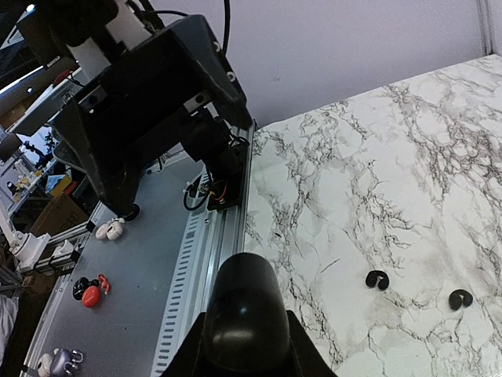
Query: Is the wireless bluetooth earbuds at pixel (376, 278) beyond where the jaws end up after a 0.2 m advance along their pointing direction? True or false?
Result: False
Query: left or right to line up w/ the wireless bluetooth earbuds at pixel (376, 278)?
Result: right
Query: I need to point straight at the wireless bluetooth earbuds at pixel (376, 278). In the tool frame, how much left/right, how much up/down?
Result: 0.143 m right, then 0.114 m down
